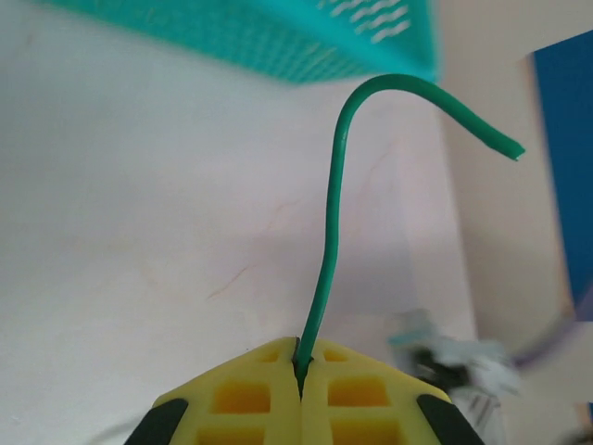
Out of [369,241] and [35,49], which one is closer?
[35,49]

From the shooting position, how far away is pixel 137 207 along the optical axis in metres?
0.183

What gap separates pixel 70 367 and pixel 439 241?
45.4 cm

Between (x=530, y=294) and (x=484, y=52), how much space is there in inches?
15.82

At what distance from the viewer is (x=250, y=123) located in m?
0.251

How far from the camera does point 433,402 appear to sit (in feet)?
0.202

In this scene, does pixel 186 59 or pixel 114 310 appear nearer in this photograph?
pixel 114 310

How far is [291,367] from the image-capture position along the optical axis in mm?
75

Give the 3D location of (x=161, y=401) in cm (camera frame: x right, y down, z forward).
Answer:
(-2.4, 3.1, 6.3)

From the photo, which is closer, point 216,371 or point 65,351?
point 216,371

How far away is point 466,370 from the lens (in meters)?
0.167

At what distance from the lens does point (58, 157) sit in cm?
15.8

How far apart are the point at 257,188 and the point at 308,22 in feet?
0.415

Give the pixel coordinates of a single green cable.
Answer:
(329, 241)

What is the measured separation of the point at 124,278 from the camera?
0.570 feet

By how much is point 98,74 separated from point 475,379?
0.228 metres

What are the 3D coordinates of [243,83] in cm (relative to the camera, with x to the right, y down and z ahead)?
(-3.7, -9.5, 25.0)

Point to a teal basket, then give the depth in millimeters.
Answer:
[278, 38], 182 millimeters

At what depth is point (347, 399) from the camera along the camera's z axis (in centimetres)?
7.3
